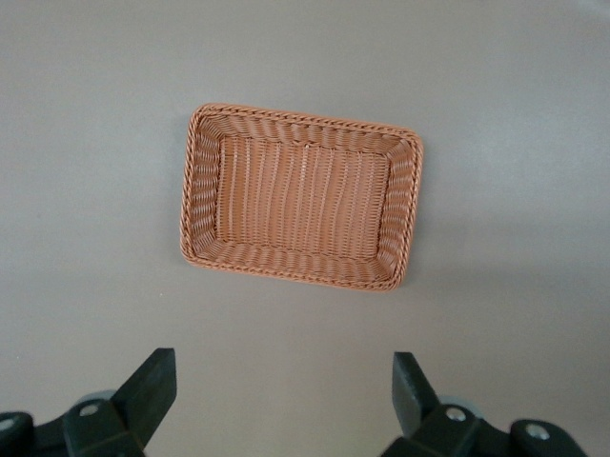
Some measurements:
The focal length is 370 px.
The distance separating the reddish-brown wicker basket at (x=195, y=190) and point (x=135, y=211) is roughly 5.4 inches.
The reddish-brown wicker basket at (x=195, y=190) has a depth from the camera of 22.0 inches.
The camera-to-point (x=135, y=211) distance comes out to 24.4 inches.
